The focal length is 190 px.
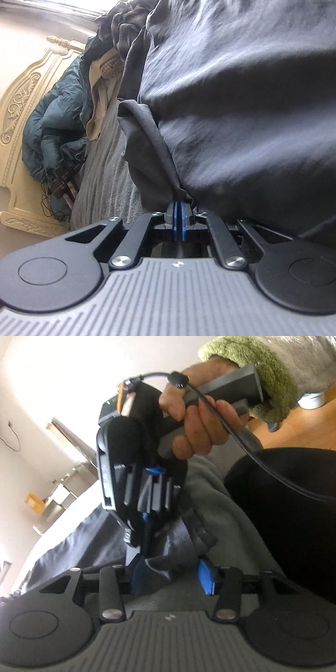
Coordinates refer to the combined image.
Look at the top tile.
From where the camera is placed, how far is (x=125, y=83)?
315 millimetres

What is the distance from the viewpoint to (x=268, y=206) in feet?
0.263

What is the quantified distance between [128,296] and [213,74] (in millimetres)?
126

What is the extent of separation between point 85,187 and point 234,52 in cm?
61.5

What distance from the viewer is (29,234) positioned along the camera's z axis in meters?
1.000

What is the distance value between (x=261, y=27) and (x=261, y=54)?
25 millimetres

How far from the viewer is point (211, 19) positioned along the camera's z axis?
130 mm

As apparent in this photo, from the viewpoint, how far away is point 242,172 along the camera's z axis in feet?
0.304

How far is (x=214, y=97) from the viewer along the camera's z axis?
120 mm

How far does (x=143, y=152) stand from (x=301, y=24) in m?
0.145

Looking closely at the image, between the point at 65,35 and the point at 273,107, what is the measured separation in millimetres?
2440

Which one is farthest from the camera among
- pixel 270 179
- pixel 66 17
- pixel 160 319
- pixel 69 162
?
pixel 66 17

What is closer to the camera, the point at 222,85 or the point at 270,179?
the point at 270,179

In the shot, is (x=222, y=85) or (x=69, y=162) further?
(x=69, y=162)

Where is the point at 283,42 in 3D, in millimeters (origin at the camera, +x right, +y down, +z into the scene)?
(56, -62, 68)

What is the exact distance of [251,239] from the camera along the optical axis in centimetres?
7.0

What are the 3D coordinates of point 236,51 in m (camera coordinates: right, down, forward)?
(0.042, -0.072, 0.099)

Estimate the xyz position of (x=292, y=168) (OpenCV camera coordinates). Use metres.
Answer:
(0.052, 0.001, 0.069)

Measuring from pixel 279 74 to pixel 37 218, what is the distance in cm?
142.7

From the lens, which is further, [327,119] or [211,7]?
[211,7]

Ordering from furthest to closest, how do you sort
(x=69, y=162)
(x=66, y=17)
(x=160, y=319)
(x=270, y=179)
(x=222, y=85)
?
(x=66, y=17) → (x=69, y=162) → (x=222, y=85) → (x=270, y=179) → (x=160, y=319)

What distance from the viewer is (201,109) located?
134mm

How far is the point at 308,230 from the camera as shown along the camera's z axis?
6.2 centimetres
